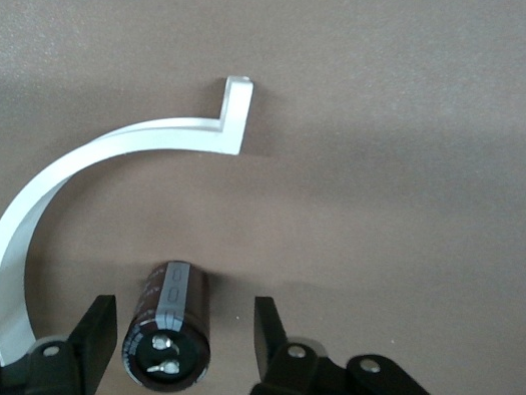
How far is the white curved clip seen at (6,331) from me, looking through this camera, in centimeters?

Depth: 15.6cm.

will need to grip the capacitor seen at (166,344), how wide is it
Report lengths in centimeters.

Looks like 2.7cm.

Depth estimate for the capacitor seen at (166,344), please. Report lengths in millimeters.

Its depth is about 126mm.

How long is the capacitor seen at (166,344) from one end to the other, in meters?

0.050m or so.

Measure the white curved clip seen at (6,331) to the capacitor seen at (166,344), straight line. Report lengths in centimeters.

They're about 7.5cm apart.

